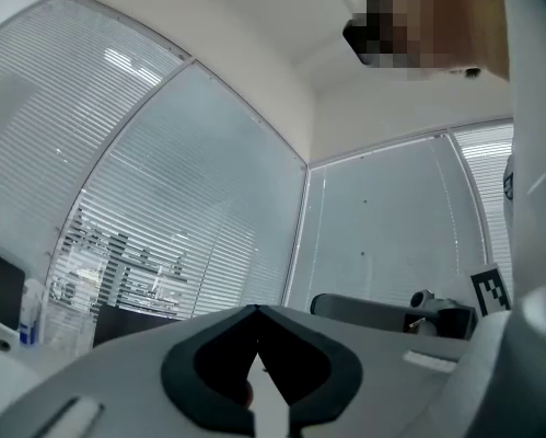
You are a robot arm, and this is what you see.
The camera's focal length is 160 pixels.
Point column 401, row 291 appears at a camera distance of 26.7 inches.
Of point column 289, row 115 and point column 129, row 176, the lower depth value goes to point column 129, row 176.
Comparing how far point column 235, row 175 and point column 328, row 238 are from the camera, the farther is point column 328, row 238.
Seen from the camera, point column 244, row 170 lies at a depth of 36.2 inches.
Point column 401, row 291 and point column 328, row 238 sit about 20.9 inches from each other.
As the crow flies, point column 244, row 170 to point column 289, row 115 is 32.9 inches.
